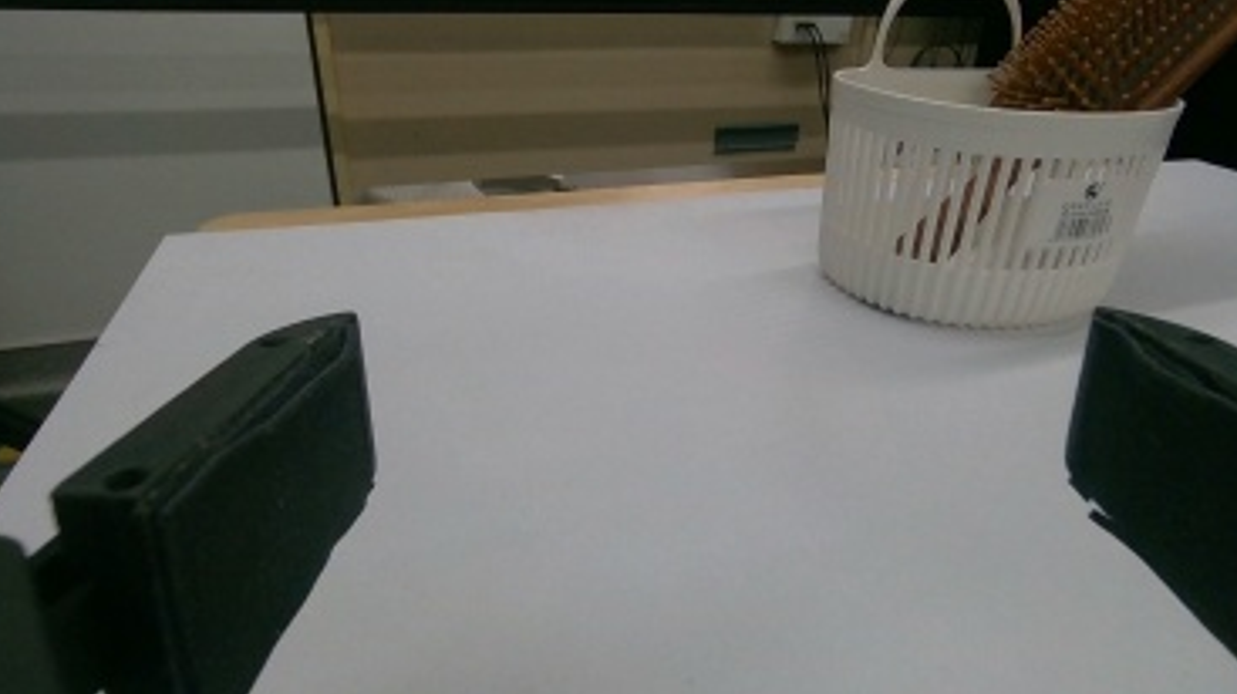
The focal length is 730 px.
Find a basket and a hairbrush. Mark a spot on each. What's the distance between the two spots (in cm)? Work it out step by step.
Basket: at (985, 200), depth ≈ 30.7 cm
Hairbrush: at (1154, 15), depth ≈ 34.5 cm
Gap across the image ≈ 13.6 cm
Depth gap = 34.5 - 30.7 = 3.8 cm
Straight-line distance = √(gap across the image² + depth gap²) = √(13.6² + 3.8²) = 14.1 cm
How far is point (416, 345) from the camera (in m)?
0.309
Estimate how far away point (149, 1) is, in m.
0.909
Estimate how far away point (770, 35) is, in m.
1.572
